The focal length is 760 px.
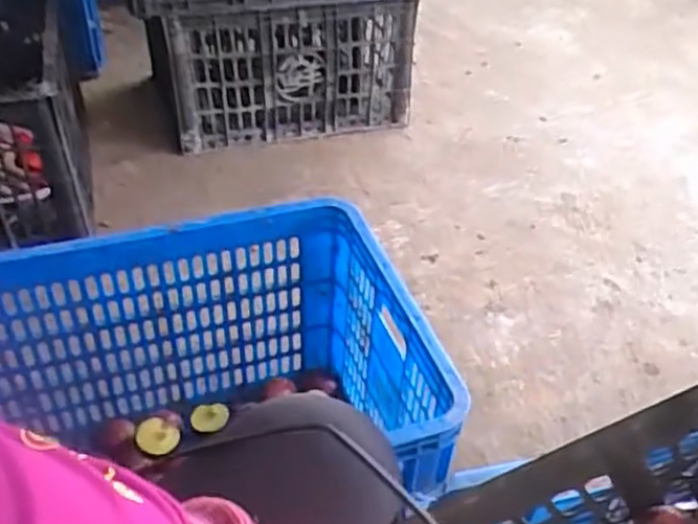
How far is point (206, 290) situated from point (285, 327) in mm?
133

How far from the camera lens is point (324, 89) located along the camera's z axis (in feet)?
4.877

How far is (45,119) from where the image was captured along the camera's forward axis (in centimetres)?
108.9

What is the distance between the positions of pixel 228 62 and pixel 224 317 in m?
0.587

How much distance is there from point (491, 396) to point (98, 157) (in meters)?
0.827

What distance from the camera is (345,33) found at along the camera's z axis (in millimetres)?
1554

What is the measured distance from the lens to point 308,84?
1462 mm

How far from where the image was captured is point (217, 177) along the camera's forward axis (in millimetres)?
1512

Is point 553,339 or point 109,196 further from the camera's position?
point 109,196

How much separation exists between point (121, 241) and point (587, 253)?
0.761 metres

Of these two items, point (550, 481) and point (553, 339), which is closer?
point (550, 481)

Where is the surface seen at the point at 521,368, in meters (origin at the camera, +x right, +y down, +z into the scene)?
(0.282, 0.173, 1.204)

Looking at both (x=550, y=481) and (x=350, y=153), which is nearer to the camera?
(x=550, y=481)

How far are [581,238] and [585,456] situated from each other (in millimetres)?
818

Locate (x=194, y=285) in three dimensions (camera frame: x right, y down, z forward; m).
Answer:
(-0.174, 0.029, 0.905)

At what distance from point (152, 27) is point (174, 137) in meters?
0.255

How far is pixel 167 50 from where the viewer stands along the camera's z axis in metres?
1.300

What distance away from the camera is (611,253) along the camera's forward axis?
126.4cm

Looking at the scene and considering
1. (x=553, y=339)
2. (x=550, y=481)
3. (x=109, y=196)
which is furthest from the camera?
(x=109, y=196)

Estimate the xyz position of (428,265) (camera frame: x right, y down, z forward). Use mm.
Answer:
(141, 7, 1309)

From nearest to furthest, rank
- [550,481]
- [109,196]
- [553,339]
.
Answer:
[550,481] → [553,339] → [109,196]

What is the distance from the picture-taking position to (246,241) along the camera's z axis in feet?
2.970

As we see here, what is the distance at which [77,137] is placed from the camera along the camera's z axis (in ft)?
4.266
